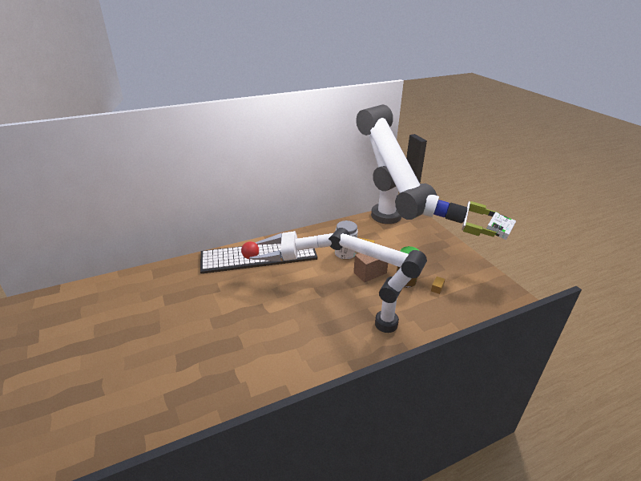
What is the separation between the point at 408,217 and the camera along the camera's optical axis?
1.497 m

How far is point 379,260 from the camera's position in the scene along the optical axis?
4.863ft

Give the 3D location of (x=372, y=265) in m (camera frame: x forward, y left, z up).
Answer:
(1.476, -0.184, -0.088)

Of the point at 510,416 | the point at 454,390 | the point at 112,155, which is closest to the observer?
the point at 454,390

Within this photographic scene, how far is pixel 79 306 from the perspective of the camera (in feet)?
4.533

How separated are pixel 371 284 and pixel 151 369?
0.752 m

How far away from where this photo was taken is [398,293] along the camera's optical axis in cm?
122.3

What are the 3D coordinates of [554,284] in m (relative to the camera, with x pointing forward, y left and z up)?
(2.491, -1.385, -0.263)

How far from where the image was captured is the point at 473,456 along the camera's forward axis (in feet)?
5.357

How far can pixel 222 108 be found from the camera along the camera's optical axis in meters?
1.579

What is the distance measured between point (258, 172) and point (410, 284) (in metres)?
0.790

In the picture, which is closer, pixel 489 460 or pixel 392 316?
pixel 392 316

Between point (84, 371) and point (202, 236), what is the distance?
772 millimetres

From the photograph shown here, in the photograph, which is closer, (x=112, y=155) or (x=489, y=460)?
(x=112, y=155)

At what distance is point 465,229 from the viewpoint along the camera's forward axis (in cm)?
143.7

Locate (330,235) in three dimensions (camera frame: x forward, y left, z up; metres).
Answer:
(1.412, -0.034, 0.017)

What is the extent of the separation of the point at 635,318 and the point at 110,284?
2.571 metres

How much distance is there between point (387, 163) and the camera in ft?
5.233

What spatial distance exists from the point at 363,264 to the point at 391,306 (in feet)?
0.815

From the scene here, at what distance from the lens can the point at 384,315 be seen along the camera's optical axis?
1282 millimetres

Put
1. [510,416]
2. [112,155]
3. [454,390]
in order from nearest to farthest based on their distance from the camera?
1. [454,390]
2. [112,155]
3. [510,416]

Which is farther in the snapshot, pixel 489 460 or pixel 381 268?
pixel 489 460

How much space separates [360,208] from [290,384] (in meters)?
1.168
